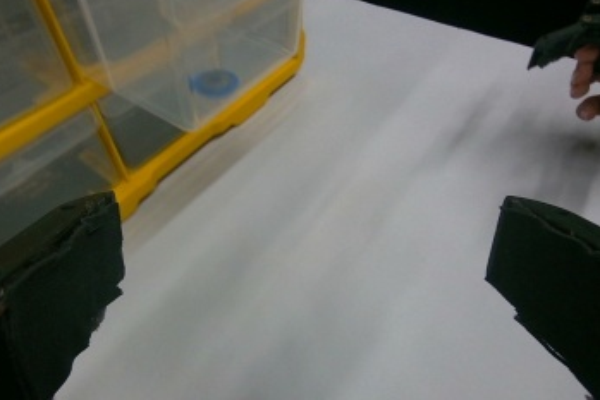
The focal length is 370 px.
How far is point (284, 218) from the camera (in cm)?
31.8
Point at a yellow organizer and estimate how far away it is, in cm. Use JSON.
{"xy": [43, 126], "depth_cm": 23.0}
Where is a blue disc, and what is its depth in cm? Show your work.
Location: (215, 83)
Edges: (214, 69), (214, 96)
Size in pixels = 96 - 69 = 27 px
Physical size: about 1.6 cm
Depth = focal length * physical size / size in pixels = 370 * 1.6 / 27 = 21.9 cm
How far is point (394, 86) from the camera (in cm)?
43.8
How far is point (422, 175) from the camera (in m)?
0.348
